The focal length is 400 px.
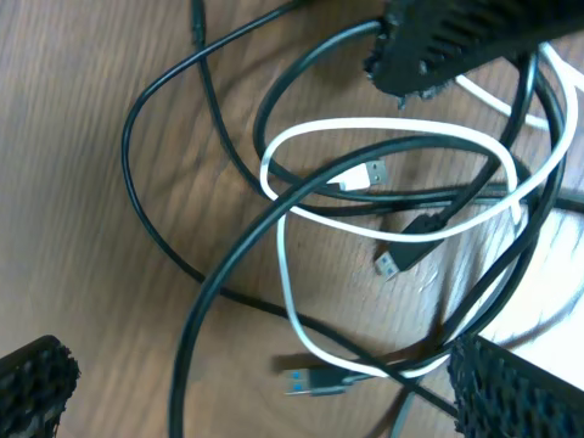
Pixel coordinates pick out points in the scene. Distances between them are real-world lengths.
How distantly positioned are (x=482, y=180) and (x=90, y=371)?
0.814ft

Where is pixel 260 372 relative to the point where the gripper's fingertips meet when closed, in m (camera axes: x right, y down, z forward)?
(-0.009, 0.052, 0.125)

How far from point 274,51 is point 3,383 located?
0.643 feet

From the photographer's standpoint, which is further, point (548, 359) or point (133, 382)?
point (133, 382)

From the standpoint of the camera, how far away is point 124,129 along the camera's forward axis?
0.755ft

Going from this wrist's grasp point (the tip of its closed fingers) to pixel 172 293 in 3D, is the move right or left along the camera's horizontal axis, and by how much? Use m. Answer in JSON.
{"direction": "left", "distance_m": 0.063}

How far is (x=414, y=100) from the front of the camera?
202 mm

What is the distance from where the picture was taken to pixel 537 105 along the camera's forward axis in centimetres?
19.2

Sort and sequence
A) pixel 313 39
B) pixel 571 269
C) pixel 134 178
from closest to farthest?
pixel 571 269, pixel 313 39, pixel 134 178

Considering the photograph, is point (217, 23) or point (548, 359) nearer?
point (548, 359)

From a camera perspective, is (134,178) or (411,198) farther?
(134,178)

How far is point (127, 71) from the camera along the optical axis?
9.19 inches

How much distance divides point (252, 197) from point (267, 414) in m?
0.121

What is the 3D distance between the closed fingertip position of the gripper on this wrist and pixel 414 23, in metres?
0.097

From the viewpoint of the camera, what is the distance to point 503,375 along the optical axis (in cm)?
8.0

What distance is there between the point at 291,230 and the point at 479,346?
0.443ft

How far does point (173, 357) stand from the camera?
0.230 m

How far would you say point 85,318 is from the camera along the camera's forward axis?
9.52 inches

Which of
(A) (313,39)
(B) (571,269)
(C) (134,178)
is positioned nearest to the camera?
(B) (571,269)

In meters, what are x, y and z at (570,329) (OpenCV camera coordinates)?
(0.128, 0.051, 0.191)

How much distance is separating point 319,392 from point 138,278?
0.406ft

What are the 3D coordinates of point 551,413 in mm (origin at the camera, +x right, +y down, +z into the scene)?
(43, 32, 68)

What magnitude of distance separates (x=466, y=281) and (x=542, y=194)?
0.052 metres

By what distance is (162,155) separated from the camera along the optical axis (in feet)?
0.754

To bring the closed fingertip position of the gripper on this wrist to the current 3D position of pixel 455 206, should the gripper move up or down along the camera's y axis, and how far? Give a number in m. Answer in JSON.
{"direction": "up", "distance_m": 0.040}

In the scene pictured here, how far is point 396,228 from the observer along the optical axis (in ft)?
0.672

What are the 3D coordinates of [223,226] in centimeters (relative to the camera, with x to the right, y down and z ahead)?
(-4.0, 0.4, 22.3)
